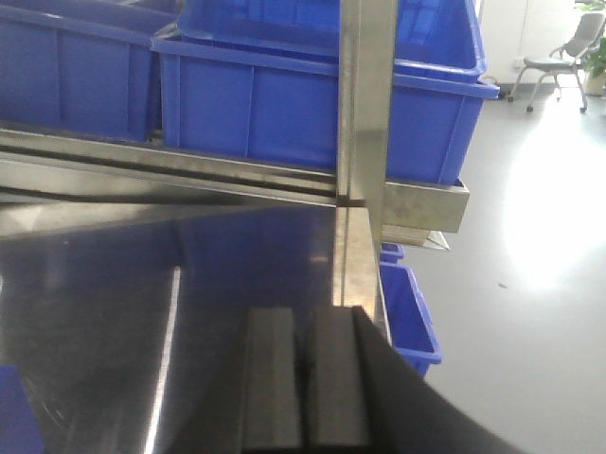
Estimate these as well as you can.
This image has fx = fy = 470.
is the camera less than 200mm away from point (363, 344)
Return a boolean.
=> True
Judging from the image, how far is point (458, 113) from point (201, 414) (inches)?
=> Best guess: 24.7in.
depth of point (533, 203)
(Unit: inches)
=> It's 92.3in away.
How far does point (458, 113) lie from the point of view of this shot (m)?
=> The depth is 0.641m.
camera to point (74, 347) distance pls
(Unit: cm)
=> Roughly 37.6cm.
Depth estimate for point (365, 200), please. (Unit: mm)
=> It's 624mm away.
